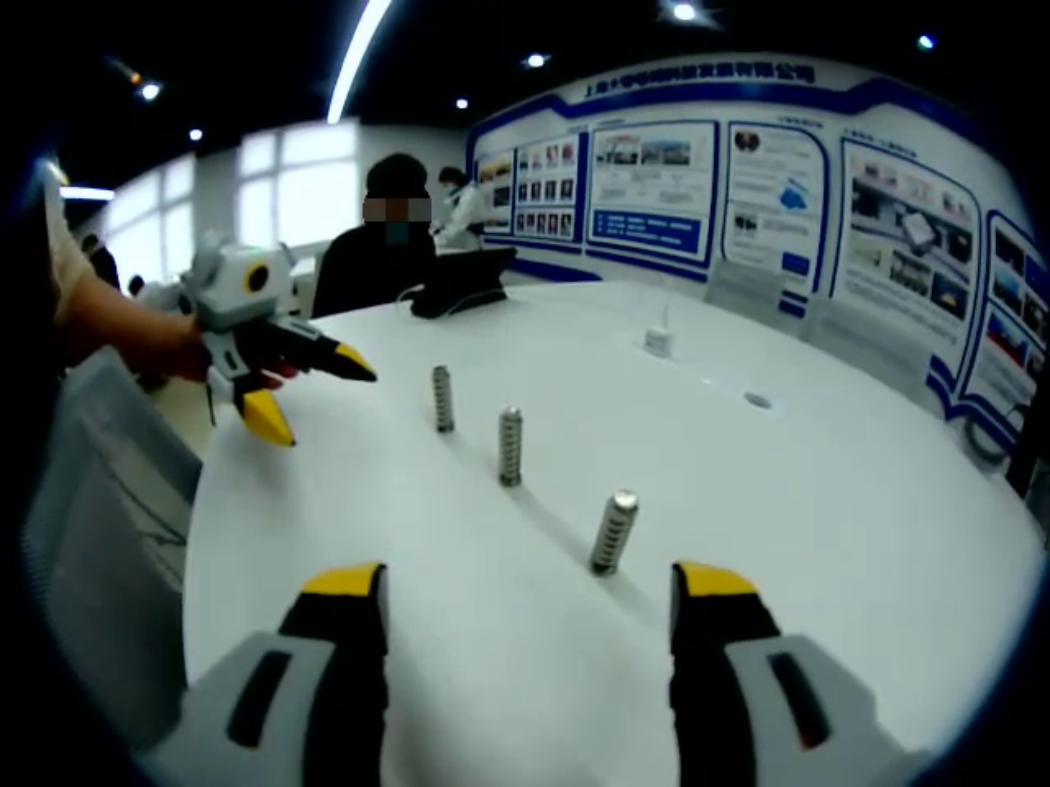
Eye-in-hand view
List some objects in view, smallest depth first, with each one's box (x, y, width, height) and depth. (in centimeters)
1. metal spring: [591, 490, 47, 84]; 15.1 cm
2. metal spring: [499, 407, 24, 80]; 21.8 cm
3. metal spring: [433, 366, 21, 67]; 28.1 cm
4. white power adapter: [643, 326, 30, 33]; 46.4 cm
5. gray chair: [704, 259, 82, 71]; 151.1 cm

